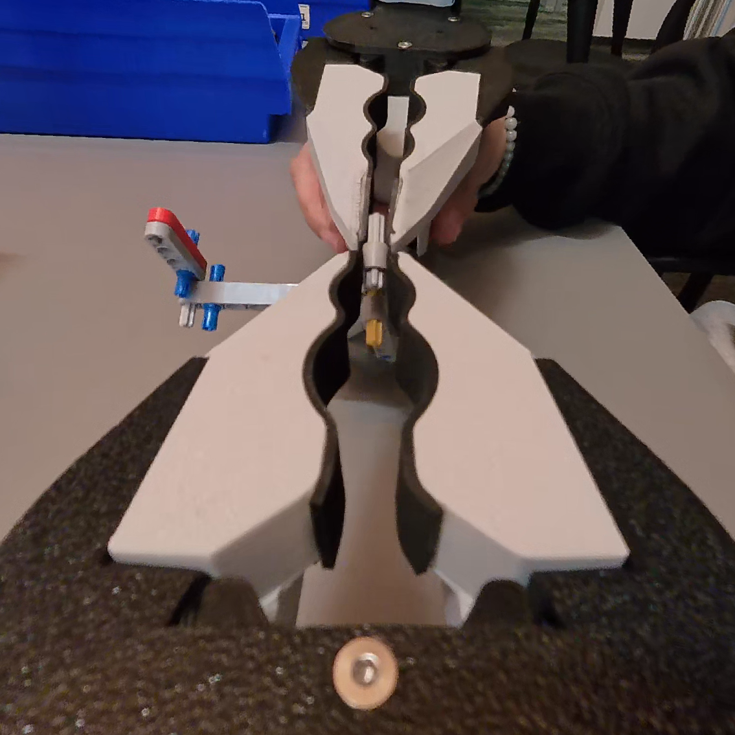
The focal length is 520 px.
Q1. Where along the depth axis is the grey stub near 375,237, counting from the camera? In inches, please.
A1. It's 5.8 in away.

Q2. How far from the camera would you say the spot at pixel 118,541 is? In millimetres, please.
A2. It's about 69 mm away.

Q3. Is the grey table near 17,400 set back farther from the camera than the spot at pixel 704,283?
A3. No.

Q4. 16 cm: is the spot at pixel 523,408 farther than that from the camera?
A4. No.

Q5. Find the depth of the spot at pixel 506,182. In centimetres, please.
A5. Depth: 30.6 cm.

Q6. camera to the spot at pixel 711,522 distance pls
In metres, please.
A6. 0.071 m, roughly.

